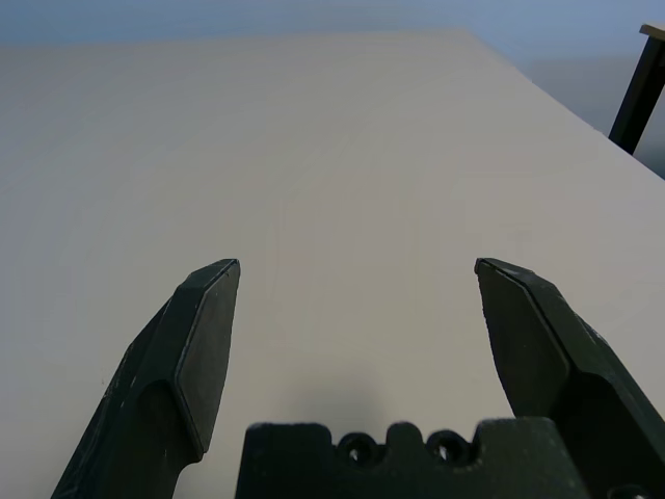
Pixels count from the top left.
If you stretched a string from pixel (177,353) straight to pixel (396,219), how long would it be?
[1] 0.261 metres
[2] 0.151 metres
1
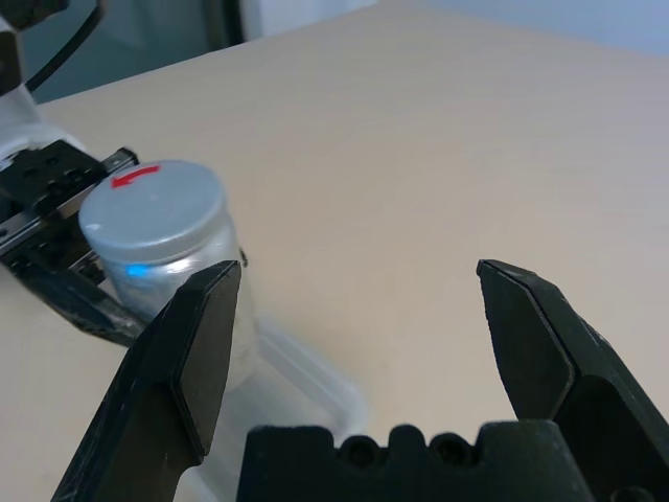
If you stretched a string from pixel (560,100) straight to pixel (339,81), how long would it be?
[1] 0.378 metres
[2] 0.187 metres
[3] 0.761 metres
1
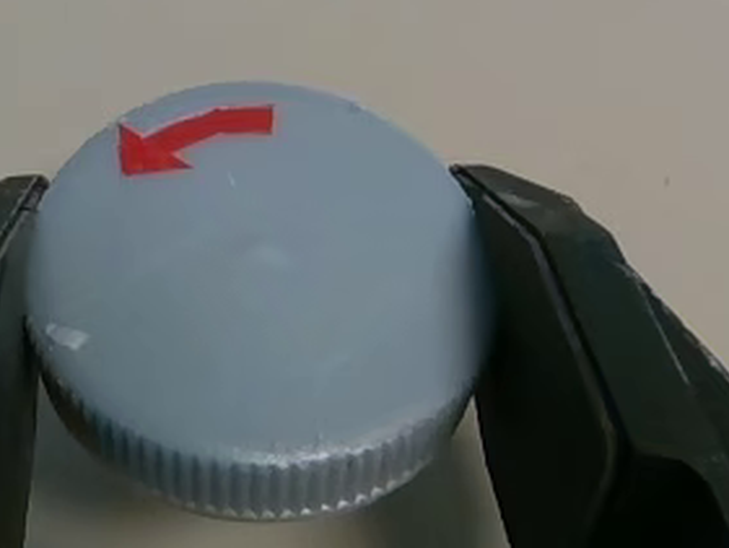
If you stretched a string from pixel (86,393) straight to pixel (335,68), how long would it be?
[1] 0.161 metres
[2] 0.091 metres
2
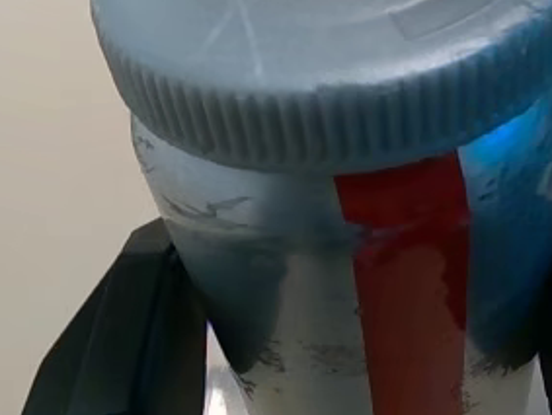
If you stretched a string from pixel (543,133) straight to pixel (400,180), how long would it be?
0.019 metres
